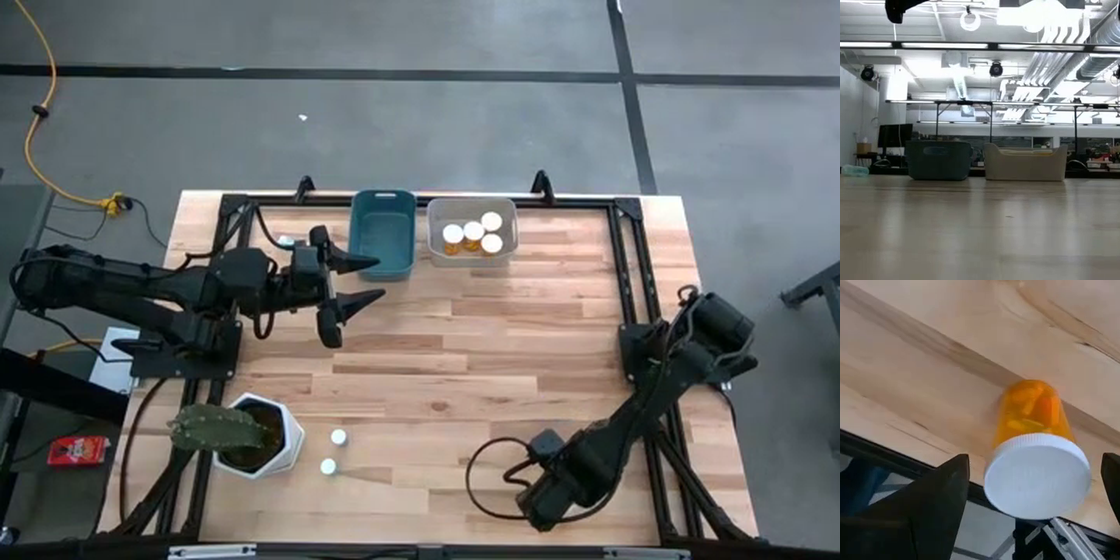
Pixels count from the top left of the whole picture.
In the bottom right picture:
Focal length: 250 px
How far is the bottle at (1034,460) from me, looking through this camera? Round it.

Estimated at 4 inches.

